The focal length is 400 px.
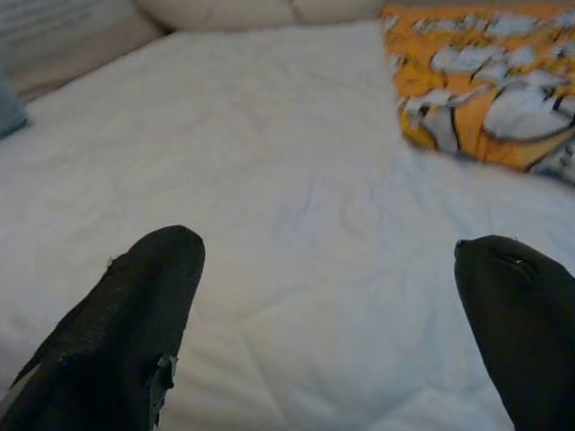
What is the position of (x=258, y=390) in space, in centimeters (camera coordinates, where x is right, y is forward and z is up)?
(-2.3, 31.3, -13.6)

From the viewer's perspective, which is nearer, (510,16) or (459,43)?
(459,43)

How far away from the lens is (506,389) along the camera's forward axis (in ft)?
0.251

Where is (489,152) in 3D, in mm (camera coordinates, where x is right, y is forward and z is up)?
(240, 475, 75)

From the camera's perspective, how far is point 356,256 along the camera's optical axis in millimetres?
381

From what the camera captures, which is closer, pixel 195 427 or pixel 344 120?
pixel 195 427

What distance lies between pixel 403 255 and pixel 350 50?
0.695 metres

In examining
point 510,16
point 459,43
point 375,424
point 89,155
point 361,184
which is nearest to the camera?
point 375,424

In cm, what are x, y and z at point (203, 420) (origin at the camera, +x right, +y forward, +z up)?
(-6.6, 31.6, -16.1)

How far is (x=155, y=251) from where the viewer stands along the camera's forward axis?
0.085 metres

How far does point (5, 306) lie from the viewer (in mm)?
391

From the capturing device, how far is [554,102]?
0.425 meters

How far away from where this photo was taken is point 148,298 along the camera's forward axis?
7.0 centimetres

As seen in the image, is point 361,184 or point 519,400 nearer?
point 519,400

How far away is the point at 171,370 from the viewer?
80 millimetres

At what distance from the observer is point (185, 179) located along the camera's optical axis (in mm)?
528

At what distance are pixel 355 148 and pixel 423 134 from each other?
9.1 cm

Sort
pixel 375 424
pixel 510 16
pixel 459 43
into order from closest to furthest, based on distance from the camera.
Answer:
pixel 375 424
pixel 459 43
pixel 510 16

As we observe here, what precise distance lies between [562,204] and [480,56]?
0.497 metres

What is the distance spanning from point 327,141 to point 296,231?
0.202m

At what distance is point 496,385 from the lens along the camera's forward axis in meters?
0.080

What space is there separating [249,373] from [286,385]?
0.100ft

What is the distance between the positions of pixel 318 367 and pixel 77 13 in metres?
1.081
